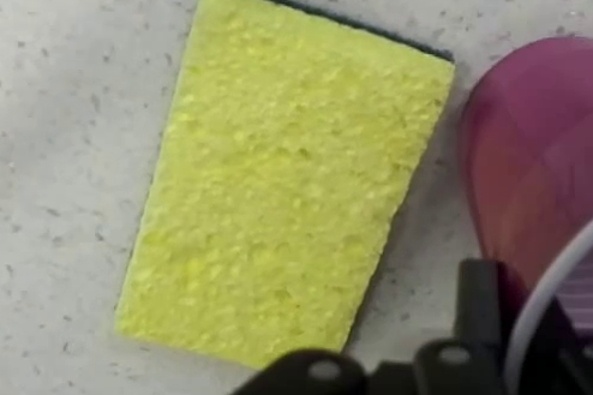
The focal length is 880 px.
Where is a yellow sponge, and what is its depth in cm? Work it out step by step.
Pixel: (306, 105)
Endpoints: (160, 156), (391, 217)
Size in pixels = sqrt((391 - 160)^2 + (217 - 156)^2) = 239 px
Physical size ≈ 6.6 cm
Distance = focal length * physical size / size in pixels = 880 * 6.6 / 239 = 24.3 cm
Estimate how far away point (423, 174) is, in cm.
26.2
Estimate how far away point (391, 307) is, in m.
0.283
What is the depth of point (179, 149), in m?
0.237
